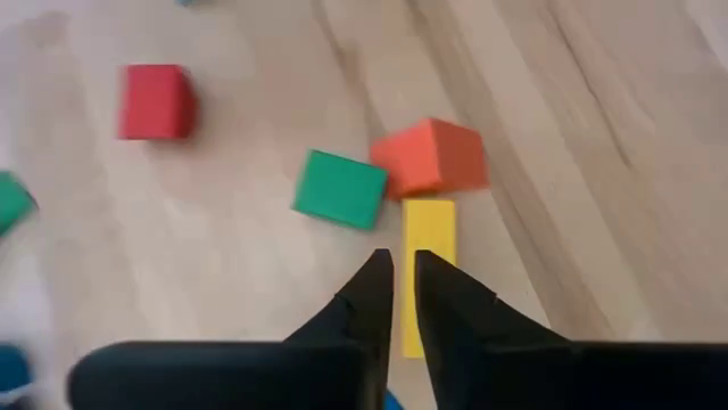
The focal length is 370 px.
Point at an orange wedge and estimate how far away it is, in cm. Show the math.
Pixel: (438, 160)
Endpoints: (423, 120), (432, 193)
Size in pixels = √((432 - 423)² + (193 - 120)²) = 74 px
Physical size ≈ 3.4 cm
Depth = focal length · physical size / size in pixels = 370 · 3.4 / 74 = 17.0 cm
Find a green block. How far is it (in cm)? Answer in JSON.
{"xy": [339, 190], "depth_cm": 16.9}
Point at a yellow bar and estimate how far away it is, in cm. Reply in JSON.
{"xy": [430, 227], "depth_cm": 16.9}
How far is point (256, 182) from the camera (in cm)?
19.3
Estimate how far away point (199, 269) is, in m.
0.187
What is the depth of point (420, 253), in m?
0.105
